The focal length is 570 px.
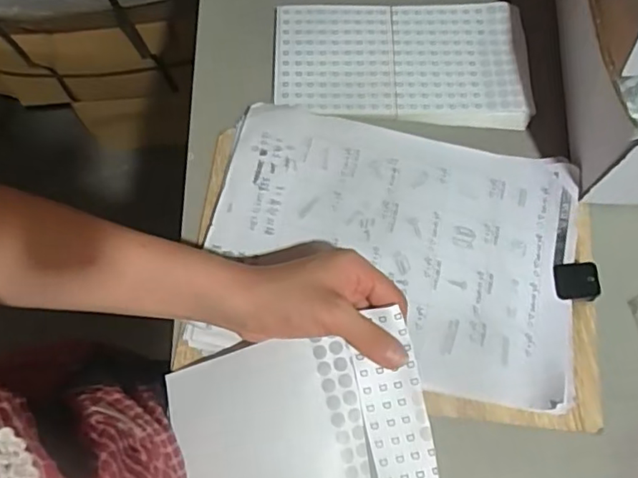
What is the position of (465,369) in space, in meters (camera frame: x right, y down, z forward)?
(0.111, 0.099, 0.435)

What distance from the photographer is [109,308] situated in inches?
15.37

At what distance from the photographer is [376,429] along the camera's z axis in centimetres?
39.3

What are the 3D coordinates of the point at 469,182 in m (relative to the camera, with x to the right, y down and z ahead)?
(0.129, -0.048, 0.491)

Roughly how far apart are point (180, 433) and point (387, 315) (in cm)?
17.2

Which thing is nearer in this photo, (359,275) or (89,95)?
(359,275)

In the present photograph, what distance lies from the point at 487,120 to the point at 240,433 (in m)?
0.338

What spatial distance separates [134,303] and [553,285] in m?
0.320

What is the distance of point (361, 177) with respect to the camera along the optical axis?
1.602 feet

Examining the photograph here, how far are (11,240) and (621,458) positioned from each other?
0.451 meters

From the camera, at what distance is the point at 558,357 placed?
43.6 centimetres

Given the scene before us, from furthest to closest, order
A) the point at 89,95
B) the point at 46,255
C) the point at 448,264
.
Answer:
the point at 89,95 → the point at 448,264 → the point at 46,255

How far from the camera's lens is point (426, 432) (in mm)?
395

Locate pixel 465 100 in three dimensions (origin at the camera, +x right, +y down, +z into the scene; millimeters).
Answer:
(132, -125, 519)

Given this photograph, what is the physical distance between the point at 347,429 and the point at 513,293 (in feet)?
0.570

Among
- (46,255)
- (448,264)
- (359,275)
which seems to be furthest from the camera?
(448,264)

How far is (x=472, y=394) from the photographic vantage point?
0.429m

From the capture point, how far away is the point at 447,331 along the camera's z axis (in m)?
0.447

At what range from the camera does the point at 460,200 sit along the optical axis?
48.4 centimetres

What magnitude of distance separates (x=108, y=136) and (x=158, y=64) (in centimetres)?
34.1

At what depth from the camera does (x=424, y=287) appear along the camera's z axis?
1.502 feet

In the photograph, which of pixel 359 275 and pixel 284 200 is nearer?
pixel 359 275

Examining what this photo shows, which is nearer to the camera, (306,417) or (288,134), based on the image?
(306,417)
